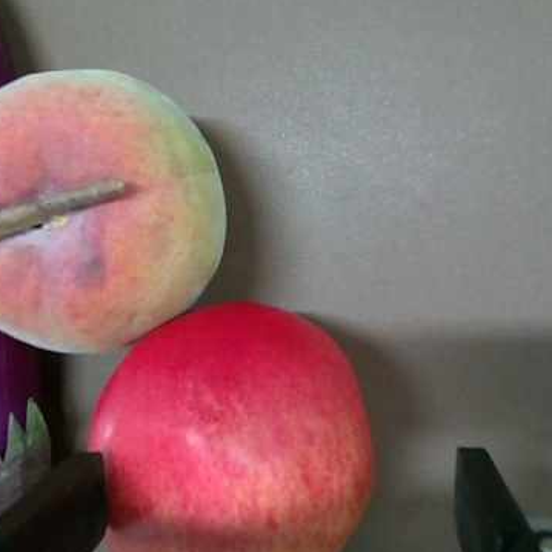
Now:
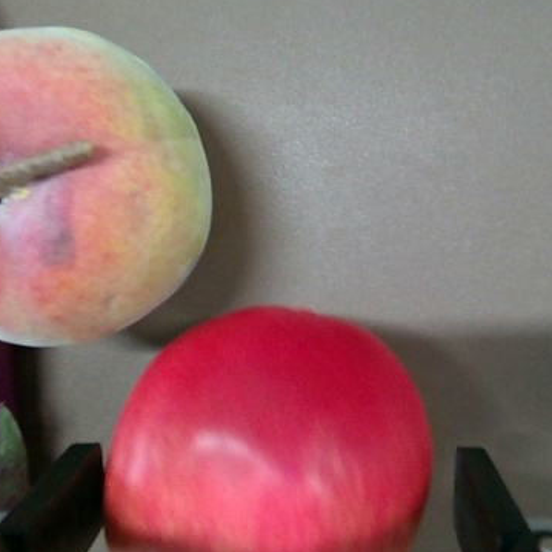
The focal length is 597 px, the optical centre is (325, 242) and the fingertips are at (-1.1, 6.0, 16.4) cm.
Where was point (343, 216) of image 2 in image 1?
[345, 241]
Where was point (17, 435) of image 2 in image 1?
[43, 428]
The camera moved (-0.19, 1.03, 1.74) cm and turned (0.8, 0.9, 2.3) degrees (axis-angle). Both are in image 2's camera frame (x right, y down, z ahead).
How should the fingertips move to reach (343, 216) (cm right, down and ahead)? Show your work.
Match in image 1: (345, 241)
Lens distortion: small
Without the rotation = (345, 241) rotated by (-0.8, -0.9, -2.3) degrees = (336, 249)
Disparity in y = 249 − 216 = 33 px
Pixels from centre = 249 − 242 = 7 px
Depth = (focal length × move down − pixels from centre × move ahead) ÷ disparity = (597 × 1.03 − 7 × 1.74) ÷ 33 = (614.91 − 12.18) ÷ 33 = 602.73 ÷ 33 = 18.3 cm
Right of the camera = (x − centre x) × depth ÷ focal length = (343 − 325) × 18.3 ÷ 597 = 0.6 cm
Down from the camera = (y − centre y) × depth ÷ focal length = (216 − 242) × 18.3 ÷ 597 = -0.8 cm
Offset = (right, down, depth) − fingertips = (0.6, -0.8, 18.3) − (-1.1, 6.0, 16.4) = (1.7, -6.8, 1.9) cm
Between the fingers? no
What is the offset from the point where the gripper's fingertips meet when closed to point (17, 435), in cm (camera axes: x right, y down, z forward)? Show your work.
Match in image 1: (43, 428)
Lens distortion: small
Without the rotation = (43, 428) rotated by (-0.8, -0.9, -2.3) degrees = (38, 450)
Disparity in x = 38 − 17 = 21 px
Pixels from centre = 38 − 325 = -287 px
Depth = (focal length × move right − pixels from centre × move ahead) ÷ disparity = (597 × (-0.19) − (-287) × 1.74) ÷ 21 = (-113.43 − (-499.38)) ÷ 21 = 385.95 ÷ 21 = 18.4 cm
Right of the camera = (x − centre x) × depth ÷ focal length = (17 − 325) × 18.4 ÷ 597 = -9.5 cm
Down from the camera = (y − centre y) × depth ÷ focal length = (435 − 242) × 18.4 ÷ 597 = 5.9 cm
Offset = (right, down, depth) − fingertips = (-9.5, 5.9, 18.4) − (-1.1, 6.0, 16.4) = (-8.4, -0.1, 2.0) cm
Between the fingers? no
